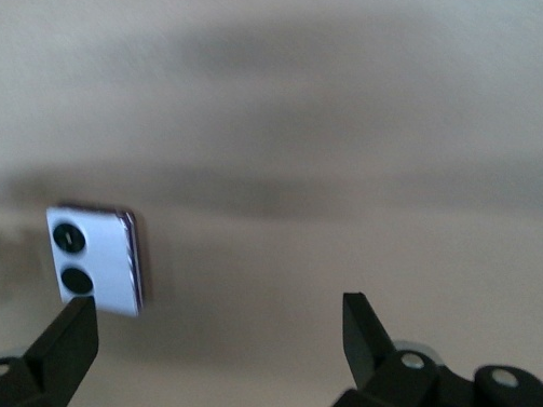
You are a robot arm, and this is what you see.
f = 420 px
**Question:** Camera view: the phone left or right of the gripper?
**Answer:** Left

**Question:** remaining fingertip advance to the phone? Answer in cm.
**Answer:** 16.4 centimeters

